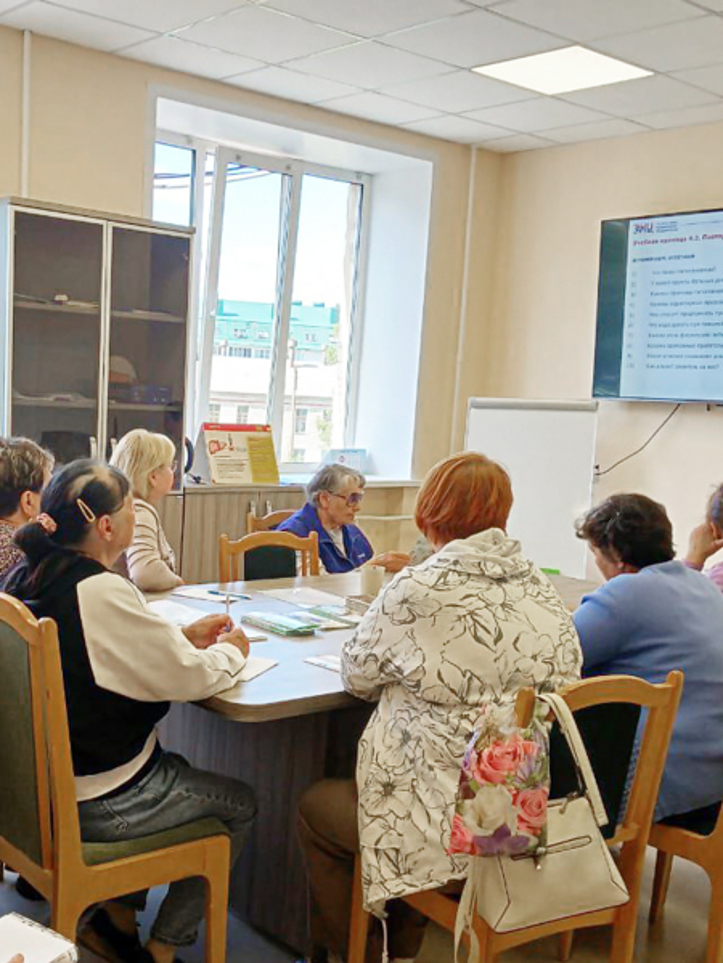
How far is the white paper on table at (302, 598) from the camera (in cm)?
326.6
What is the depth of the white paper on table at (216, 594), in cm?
318.2
